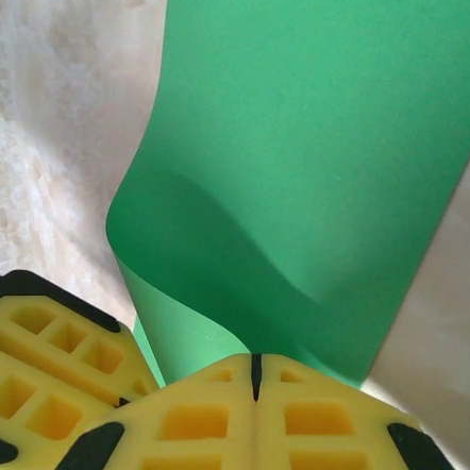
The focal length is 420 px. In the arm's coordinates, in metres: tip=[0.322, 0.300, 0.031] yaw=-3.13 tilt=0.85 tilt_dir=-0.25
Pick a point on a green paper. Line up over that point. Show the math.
Green paper: pixel (330, 89)
Where the gripper would land: (313, 345)
Error right in the image ≈ 0.003 m
Error up in the image ≈ 0.061 m
Image right, in the arm's axes = (cos(yaw), sin(yaw)) = (cos(-3.13), sin(-3.13)) = (-1.000, -0.012)
Image up, in the arm's axes = (-sin(yaw), cos(yaw)) = (0.012, -1.000)
Move = error right · image right + error up · image up = 0.003 · (-1.000, -0.012) + 0.061 · (0.012, -1.000) = (-0.002, -0.061) m
Target = tip + move = (0.322, 0.300) + (-0.002, -0.061) = (0.320, 0.239) m
Length of the move = √((-0.002)² + (-0.061)²) = 0.061 m
Lined up already (within 0.02 m)? 0.061 ≥ 0.02, so no
